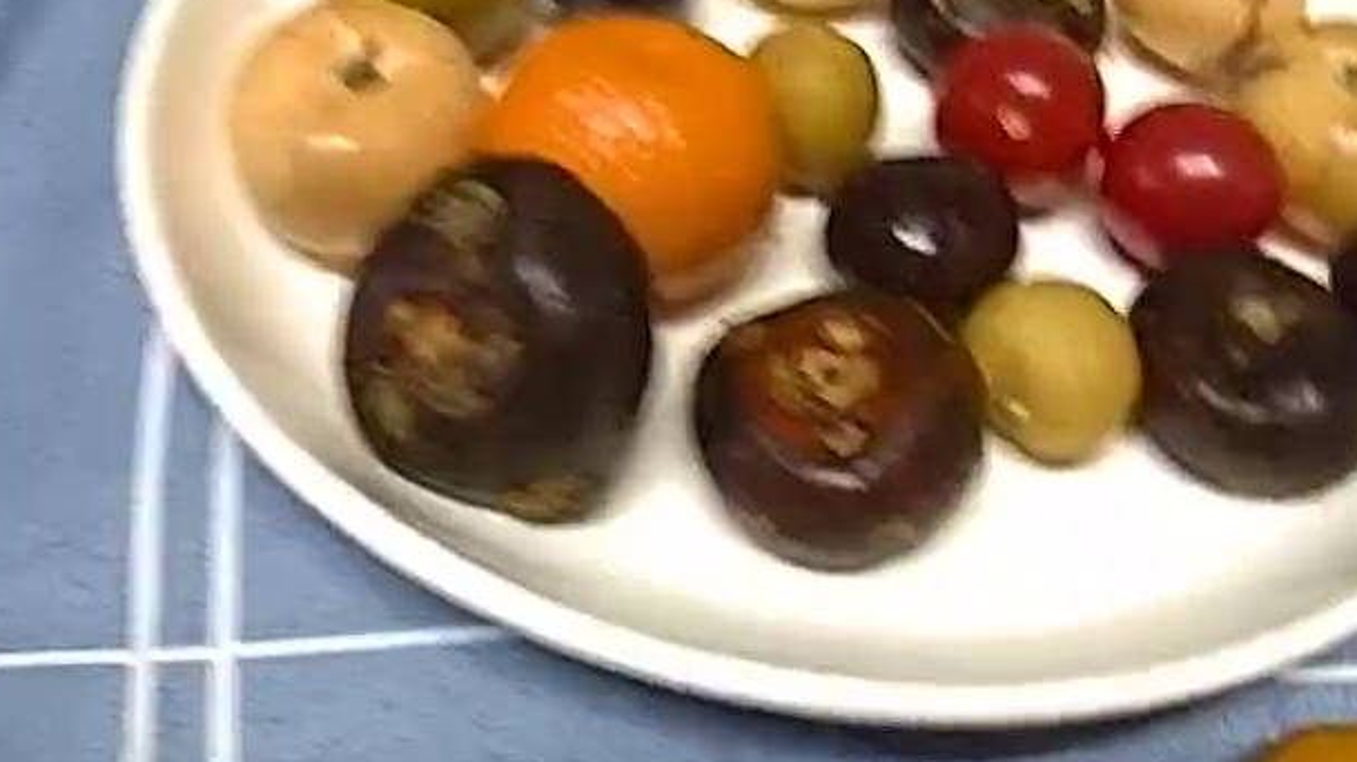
The breadth of the dark fruit at <838, 411> is about 40 mm.
The white plate at <1099, 591> and the dark fruit at <838, 411> sit about 49 mm from each other.
